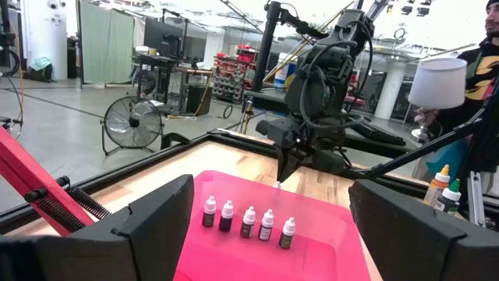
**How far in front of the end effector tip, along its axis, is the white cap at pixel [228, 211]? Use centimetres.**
About 26.2cm

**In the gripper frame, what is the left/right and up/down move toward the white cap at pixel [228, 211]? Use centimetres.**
Left: 5.1cm, down: 19.5cm

